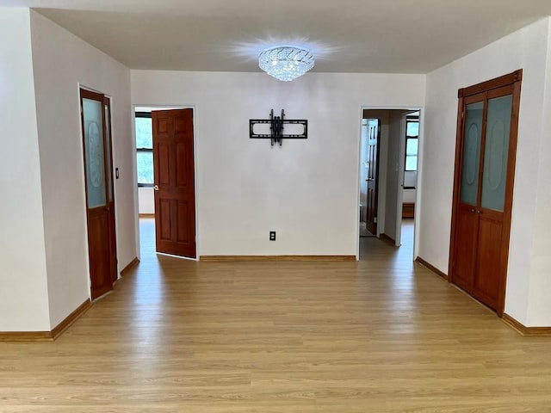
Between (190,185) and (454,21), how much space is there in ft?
11.5

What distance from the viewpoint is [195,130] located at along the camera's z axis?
5.05m

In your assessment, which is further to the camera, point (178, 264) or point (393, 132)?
point (393, 132)

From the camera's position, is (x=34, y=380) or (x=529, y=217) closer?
(x=34, y=380)

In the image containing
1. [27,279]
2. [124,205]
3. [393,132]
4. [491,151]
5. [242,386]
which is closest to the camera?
[242,386]

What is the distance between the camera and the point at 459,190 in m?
4.24

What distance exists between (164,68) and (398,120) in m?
3.53

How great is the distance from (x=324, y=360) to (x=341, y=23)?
8.20ft

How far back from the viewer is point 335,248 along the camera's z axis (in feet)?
17.4

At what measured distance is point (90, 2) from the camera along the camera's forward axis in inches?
104

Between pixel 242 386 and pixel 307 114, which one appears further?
pixel 307 114

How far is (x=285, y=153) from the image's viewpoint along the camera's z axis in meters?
5.15

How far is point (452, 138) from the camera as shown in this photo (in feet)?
14.4

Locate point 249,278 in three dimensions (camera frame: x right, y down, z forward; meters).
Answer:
(-0.30, 0.83, 4.56)

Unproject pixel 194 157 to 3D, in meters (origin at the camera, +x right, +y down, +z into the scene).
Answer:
(-1.05, -0.64, 5.12)

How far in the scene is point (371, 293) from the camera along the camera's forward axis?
4.05 m

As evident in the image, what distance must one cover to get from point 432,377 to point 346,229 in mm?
2866

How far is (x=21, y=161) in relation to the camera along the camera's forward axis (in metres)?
2.84

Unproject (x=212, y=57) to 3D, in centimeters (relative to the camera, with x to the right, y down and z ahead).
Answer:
(-67, -157, 418)

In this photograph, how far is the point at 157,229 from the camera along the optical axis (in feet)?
18.7

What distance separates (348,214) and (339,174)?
0.55 meters

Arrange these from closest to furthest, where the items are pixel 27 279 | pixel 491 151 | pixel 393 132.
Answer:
1. pixel 27 279
2. pixel 491 151
3. pixel 393 132

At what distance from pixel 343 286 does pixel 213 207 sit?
77.9 inches
